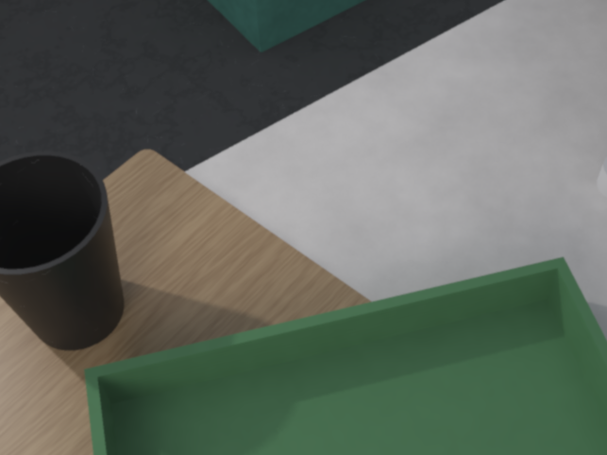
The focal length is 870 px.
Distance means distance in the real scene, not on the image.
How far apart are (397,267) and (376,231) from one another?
0.03 metres

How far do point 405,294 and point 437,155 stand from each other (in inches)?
5.84

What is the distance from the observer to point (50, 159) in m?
0.48

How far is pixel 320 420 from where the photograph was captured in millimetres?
486

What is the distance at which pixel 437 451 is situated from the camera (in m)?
0.47

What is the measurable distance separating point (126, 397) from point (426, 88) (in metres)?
0.32

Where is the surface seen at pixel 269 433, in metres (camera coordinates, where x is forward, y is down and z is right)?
(0.483, 0.115, -0.019)

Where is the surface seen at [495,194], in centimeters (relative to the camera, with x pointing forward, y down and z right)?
(58.4, -2.2, 12.9)

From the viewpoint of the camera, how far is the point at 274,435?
482 millimetres

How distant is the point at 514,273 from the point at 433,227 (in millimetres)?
83

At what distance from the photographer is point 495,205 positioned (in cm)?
57.8

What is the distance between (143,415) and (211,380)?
0.04 m

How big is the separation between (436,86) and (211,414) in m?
0.30

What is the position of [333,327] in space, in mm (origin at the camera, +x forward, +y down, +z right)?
(490, 56, 17)

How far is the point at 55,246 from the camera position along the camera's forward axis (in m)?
0.53

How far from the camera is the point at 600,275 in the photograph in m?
0.54

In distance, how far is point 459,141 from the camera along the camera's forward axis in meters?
0.61

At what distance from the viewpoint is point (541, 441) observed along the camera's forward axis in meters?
0.47
